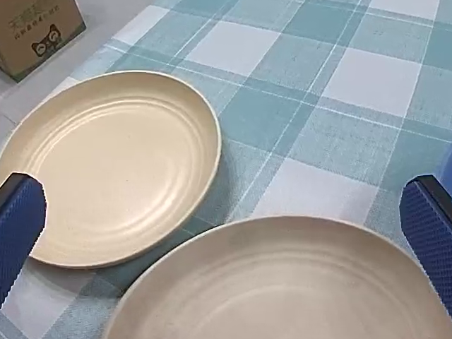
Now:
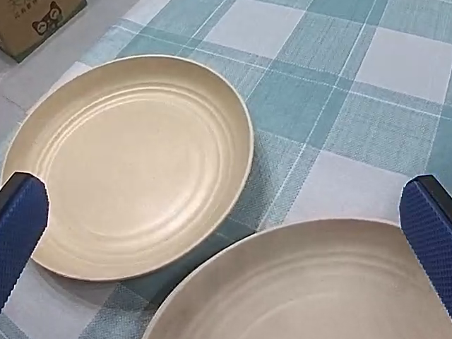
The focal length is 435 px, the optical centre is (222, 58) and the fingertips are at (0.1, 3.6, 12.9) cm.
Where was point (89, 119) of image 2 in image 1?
[76, 128]
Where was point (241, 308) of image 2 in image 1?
[201, 298]
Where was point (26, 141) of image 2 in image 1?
[17, 147]
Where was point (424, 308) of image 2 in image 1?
[375, 303]
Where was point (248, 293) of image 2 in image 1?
[208, 283]
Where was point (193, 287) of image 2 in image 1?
[157, 276]
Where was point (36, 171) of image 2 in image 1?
[30, 173]
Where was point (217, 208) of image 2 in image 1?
[185, 207]
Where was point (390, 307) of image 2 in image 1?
[341, 301]
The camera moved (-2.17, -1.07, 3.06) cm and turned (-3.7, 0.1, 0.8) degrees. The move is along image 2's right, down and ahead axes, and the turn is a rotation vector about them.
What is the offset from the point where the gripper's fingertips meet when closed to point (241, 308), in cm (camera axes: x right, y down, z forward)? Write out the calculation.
Same point in image 1: (201, 298)
Lens distortion: too large to triangulate
Estimated depth ~ 21.9 cm
Right of the camera ~ 1.0 cm
Down from the camera ~ 14.4 cm
From the fingertips = (right, down, depth) - fingertips = (1.0, 14.4, 21.9) - (0.1, 3.6, 12.9) = (0.9, 10.8, 9.0) cm
Would closing now pinch that exact spot? no
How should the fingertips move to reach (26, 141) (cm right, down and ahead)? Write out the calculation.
Same point in image 1: (17, 147)
Lens distortion: too large to triangulate
Estimated depth ~ 33.1 cm
Right of the camera ~ -16.4 cm
Down from the camera ~ 6.9 cm
From the fingertips = (right, down, depth) - fingertips = (-16.4, 6.9, 33.1) - (0.1, 3.6, 12.9) = (-16.5, 3.3, 20.2) cm
Would closing now pinch that exact spot? no
